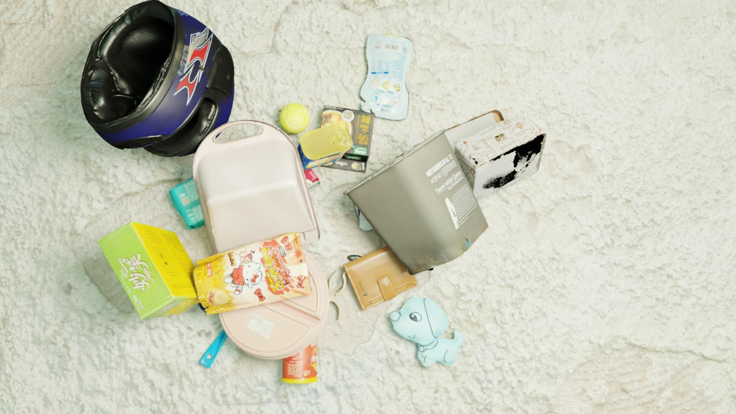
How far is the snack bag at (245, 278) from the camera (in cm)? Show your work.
Edge pixels: (195, 285), (306, 262)
Physical span ≈ 21.5 cm
Apparent span = √((306 − 195)² + (285 − 262)²) = 113 px
Focal length ≈ 530 px
Depth = focal length × physical span / apparent span = 530 × 21.5 / 113 = 100.8 cm
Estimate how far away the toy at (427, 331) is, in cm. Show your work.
Edge pixels: (404, 302), (453, 363)
Physical span ≈ 16.3 cm
Apparent span = √((453 − 404)² + (363 − 302)²) = 78 px
Depth = focal length × physical span / apparent span = 530 × 16.3 / 78 = 110.8 cm
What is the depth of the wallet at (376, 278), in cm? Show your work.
Edge pixels: (358, 302), (415, 276)
Physical span ≈ 13.0 cm
Apparent span = √((415 − 358)² + (302 − 276)²) = 63 px
Depth = focal length × physical span / apparent span = 530 × 13.0 / 63 = 109.4 cm
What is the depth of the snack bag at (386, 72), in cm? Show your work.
Edge pixels: (388, 34), (381, 118)
Physical span ≈ 18.8 cm
Apparent span = √((388 − 381)² + (118 − 34)²) = 84 px
Depth = focal length × physical span / apparent span = 530 × 18.8 / 84 = 118.6 cm
